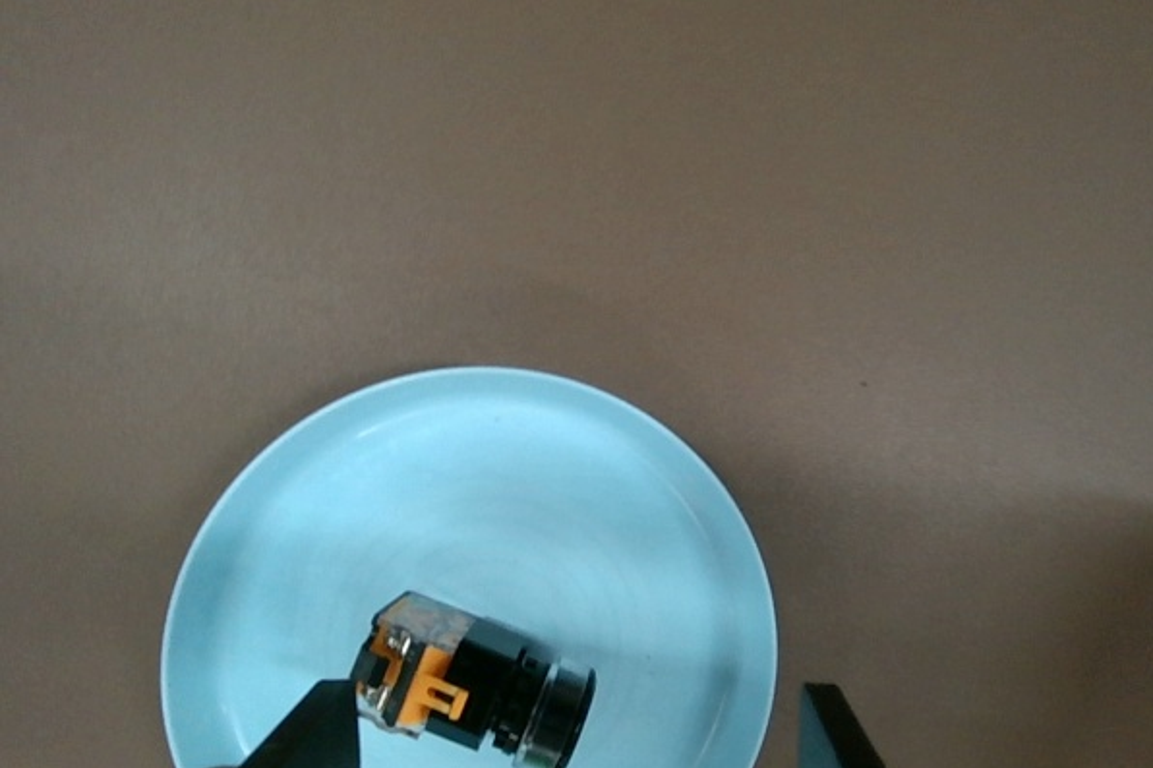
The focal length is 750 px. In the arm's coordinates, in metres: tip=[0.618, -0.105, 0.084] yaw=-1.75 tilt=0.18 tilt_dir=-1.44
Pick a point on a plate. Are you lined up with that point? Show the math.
Plate: pixel (517, 498)
Where the gripper would land: (551, 620)
Gap right in the picture: about -0.009 m
Gap up in the picture: about 0.041 m
Picture right, in the arm's axes = (cos(yaw), sin(yaw)) = (cos(-1.75), sin(-1.75)) = (-0.178, -0.984)
Picture up, in the arm's axes = (-sin(yaw), cos(yaw)) = (0.984, -0.178)
Move = gap right * picture right + gap up * picture up = -0.009 * (-0.178, -0.984) + 0.041 * (0.984, -0.178) = (0.042, 0.002) m
Goal = tip + move = (0.618, -0.105) + (0.042, 0.002) = (0.660, -0.103) m
Distance to move = sqrt(0.042^2 + 0.002^2) = 0.042 m
Lined up (within 0.02 m)? 0.042 >= 0.02, so no
